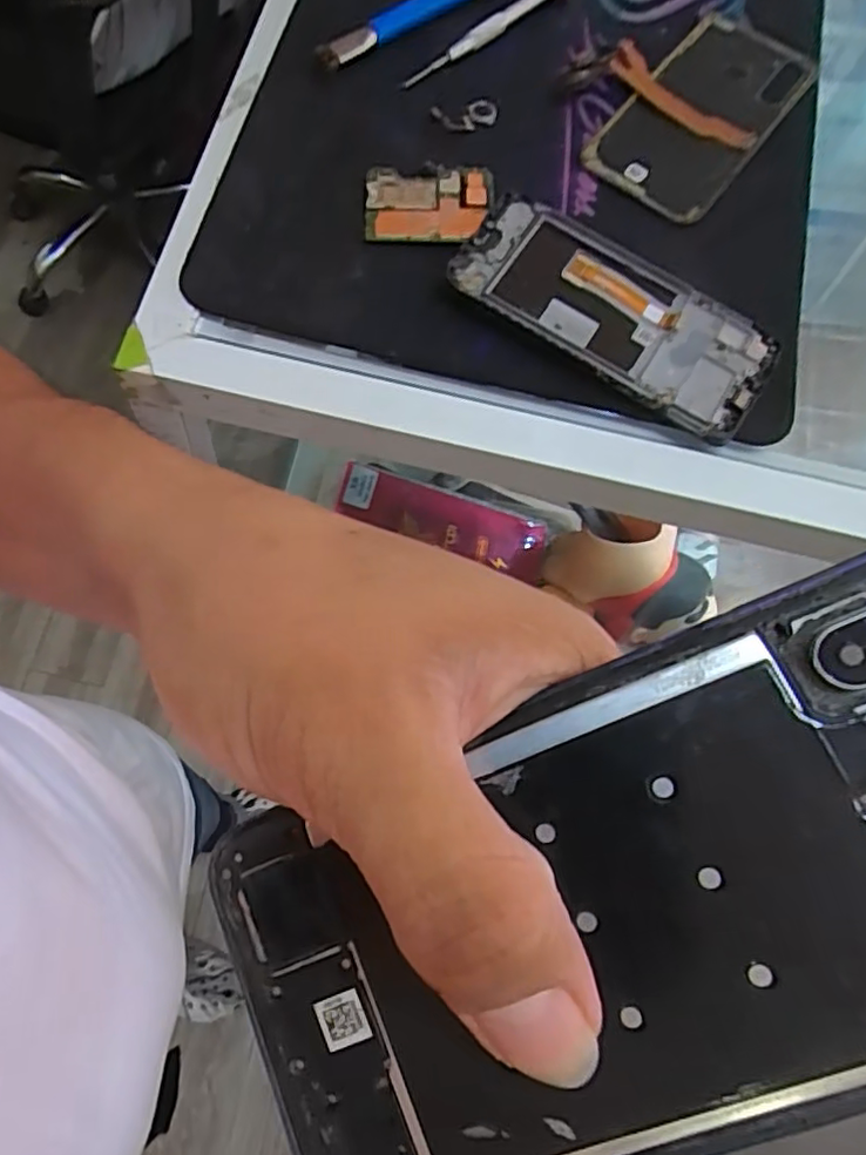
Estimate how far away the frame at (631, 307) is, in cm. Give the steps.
Endpoints: (479, 227), (756, 400)
True size ~ 15.6 cm
Apparent size = sqrt((756 - 479)**2 + (400 - 227)**2) = 327 px
Focal length ~ 680 px
Depth = focal length * true size / apparent size = 680 * 15.6 / 327 = 32.4 cm
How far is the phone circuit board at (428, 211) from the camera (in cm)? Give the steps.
Endpoints: (364, 204), (491, 205)
True size ~ 6.4 cm
Apparent size = sqrt((491 - 364)**2 + (205 - 204)**2) = 127 px
Depth = focal length * true size / apparent size = 680 * 6.4 / 127 = 34.3 cm
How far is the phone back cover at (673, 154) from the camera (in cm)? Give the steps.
Endpoints: (765, 34), (631, 199)
True size ~ 11.7 cm
Apparent size = sqrt((765 - 631)**2 + (199 - 34)**2) = 213 px
Depth = focal length * true size / apparent size = 680 * 11.7 / 213 = 37.4 cm
